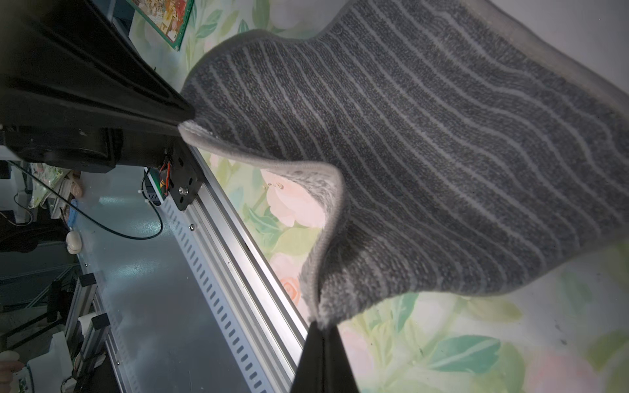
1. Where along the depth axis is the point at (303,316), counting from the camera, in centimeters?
about 23.3 centimeters
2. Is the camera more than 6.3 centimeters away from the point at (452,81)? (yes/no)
yes
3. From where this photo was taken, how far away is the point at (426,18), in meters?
about 0.152 meters
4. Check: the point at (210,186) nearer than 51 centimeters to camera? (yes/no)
yes
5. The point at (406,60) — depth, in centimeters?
about 15.9 centimeters
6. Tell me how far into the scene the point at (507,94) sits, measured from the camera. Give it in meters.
about 0.135 meters
